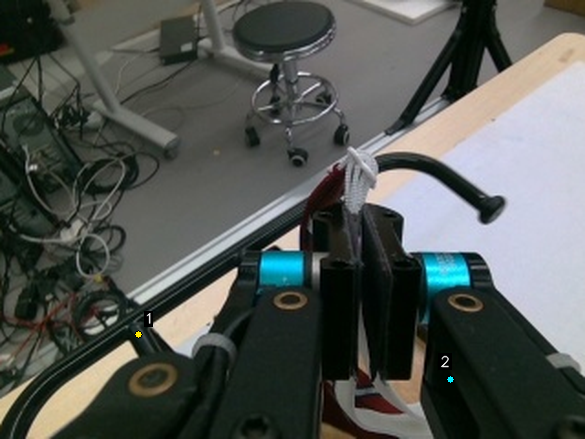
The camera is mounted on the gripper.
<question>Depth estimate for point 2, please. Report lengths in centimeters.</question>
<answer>6.5 centimetres</answer>
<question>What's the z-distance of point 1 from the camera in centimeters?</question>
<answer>13.8 centimetres</answer>
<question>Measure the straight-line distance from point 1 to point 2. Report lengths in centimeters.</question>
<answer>10.8 centimetres</answer>
